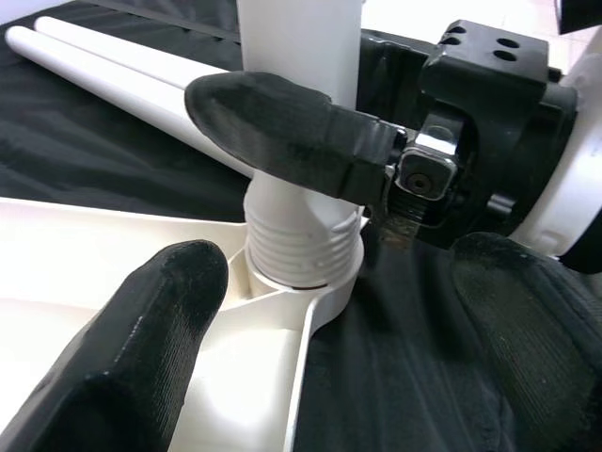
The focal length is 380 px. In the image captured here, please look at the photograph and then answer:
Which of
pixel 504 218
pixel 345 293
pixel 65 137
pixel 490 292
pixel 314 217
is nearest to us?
pixel 490 292

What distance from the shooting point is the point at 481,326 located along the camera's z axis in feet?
0.280

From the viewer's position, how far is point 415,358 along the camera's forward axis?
0.616 feet

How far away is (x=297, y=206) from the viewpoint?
139mm

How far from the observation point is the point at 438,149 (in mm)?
89

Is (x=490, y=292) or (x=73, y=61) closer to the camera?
(x=490, y=292)

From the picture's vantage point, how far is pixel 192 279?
0.079 meters

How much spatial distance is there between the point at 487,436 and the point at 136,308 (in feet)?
0.534

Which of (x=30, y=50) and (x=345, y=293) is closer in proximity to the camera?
(x=345, y=293)

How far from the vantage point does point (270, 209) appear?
0.146m

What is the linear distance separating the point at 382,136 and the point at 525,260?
0.132 feet

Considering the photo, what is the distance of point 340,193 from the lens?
0.097m

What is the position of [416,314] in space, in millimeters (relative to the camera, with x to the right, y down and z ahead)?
(59, 47, 203)

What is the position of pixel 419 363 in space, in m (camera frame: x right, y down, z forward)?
(0.056, 0.066, 0.186)

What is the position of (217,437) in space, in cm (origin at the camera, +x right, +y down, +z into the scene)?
(-3.6, 8.7, 15.9)

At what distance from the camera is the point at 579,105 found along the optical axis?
0.093 m

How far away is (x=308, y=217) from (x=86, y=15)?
52.9cm

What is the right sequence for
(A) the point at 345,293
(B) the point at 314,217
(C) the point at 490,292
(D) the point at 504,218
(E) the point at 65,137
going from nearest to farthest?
(C) the point at 490,292
(D) the point at 504,218
(B) the point at 314,217
(A) the point at 345,293
(E) the point at 65,137

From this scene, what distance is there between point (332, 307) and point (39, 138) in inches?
10.49

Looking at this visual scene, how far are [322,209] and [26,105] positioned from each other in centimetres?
31.2

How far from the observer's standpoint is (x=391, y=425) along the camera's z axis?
16.6 cm

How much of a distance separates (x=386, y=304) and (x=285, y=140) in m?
0.142

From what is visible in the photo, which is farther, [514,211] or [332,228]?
[332,228]
